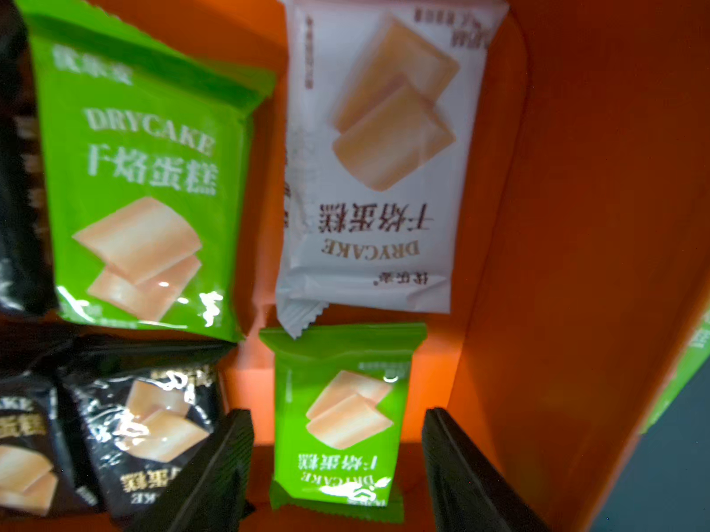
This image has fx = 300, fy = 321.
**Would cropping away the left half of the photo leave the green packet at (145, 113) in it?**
no

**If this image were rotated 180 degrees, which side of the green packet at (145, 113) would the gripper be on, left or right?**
left

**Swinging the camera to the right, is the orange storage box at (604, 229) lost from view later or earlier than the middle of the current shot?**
later

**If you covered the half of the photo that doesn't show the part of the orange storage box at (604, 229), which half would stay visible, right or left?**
right

